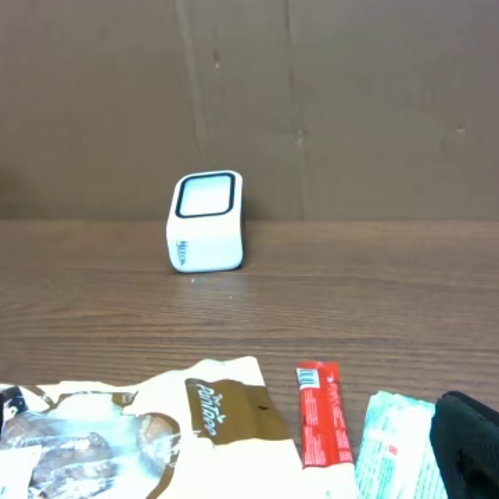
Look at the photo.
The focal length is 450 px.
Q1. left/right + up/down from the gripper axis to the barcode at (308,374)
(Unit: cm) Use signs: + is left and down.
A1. (-6.8, 16.3)

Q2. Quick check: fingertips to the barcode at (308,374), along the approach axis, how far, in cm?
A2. 20.5

